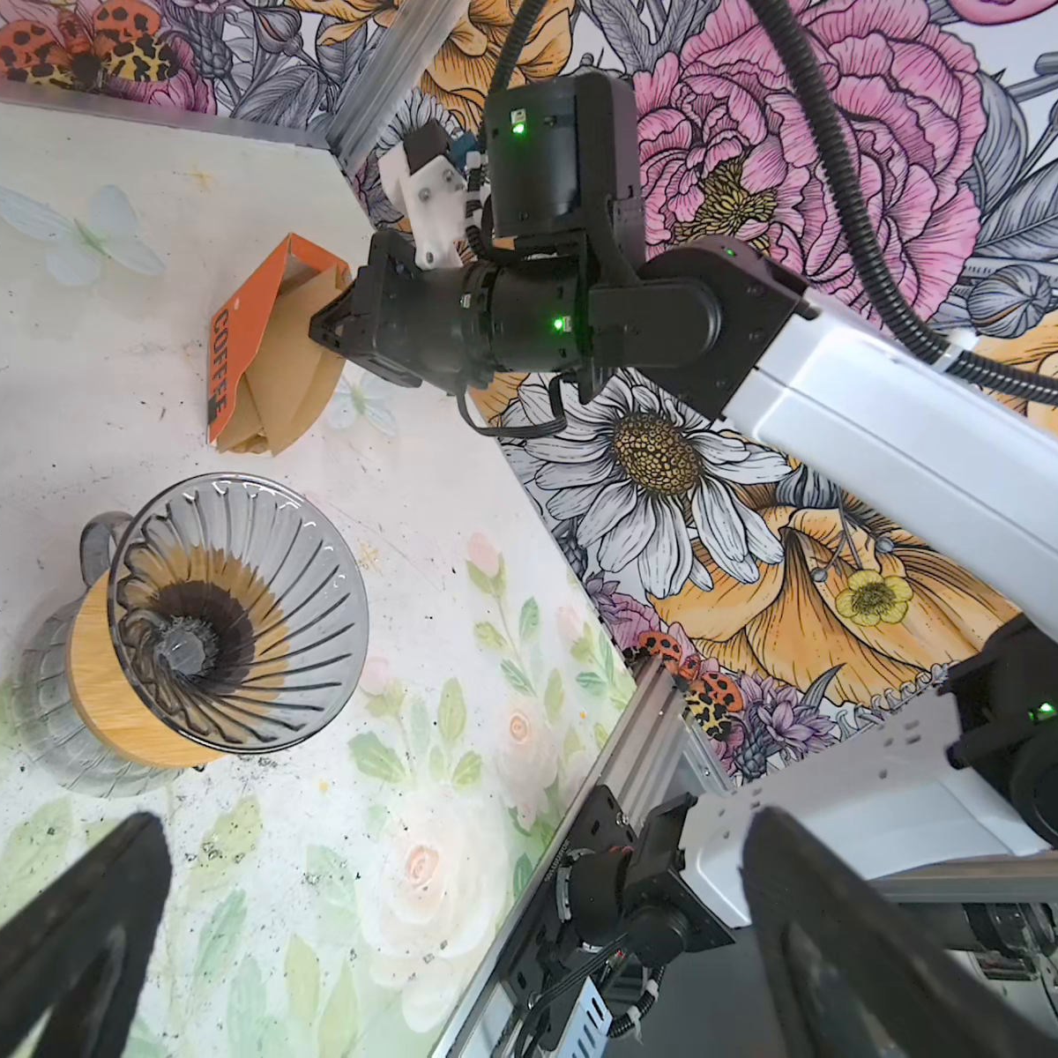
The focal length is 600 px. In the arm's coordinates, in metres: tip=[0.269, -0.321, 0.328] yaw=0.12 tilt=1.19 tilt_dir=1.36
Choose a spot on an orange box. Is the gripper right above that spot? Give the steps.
Orange box: at (246, 339)
Spot straight below the gripper: (49, 920)
Error right in the picture ≈ 0.001 m
Error up in the picture ≈ 0.330 m
Picture right, in the arm's axes = (cos(yaw), sin(yaw)) = (cos(0.12), sin(0.12)) = (0.993, 0.120)
Picture up, in the arm's axes = (-sin(yaw), cos(yaw)) = (-0.120, 0.993)
Move = error right * picture right + error up * picture up = 0.001 * (0.993, 0.120) + 0.330 * (-0.120, 0.993) = (-0.039, 0.328) m
Goal = tip + move = (0.269, -0.321) + (-0.039, 0.328) = (0.230, 0.007) m
Distance to move = sqrt((-0.039)^2 + 0.328^2) = 0.330 m
Lined up (within 0.02 m)? 0.330 >= 0.02, so no
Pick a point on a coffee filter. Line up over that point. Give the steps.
Coffee filter: at (290, 392)
Spot straight below the gripper: (49, 920)
Error right in the picture ≈ 0.043 m
Error up in the picture ≈ 0.318 m
Picture right, in the arm's axes = (cos(yaw), sin(yaw)) = (cos(0.12), sin(0.12)) = (0.993, 0.120)
Picture up, in the arm's axes = (-sin(yaw), cos(yaw)) = (-0.120, 0.993)
Move = error right * picture right + error up * picture up = 0.043 * (0.993, 0.120) + 0.318 * (-0.120, 0.993) = (0.005, 0.321) m
Goal = tip + move = (0.269, -0.321) + (0.005, 0.321) = (0.274, 0.000) m
Distance to move = sqrt(0.005^2 + 0.321^2) = 0.321 m
Lined up before moving (within 0.02 m)? 0.321 >= 0.02, so no
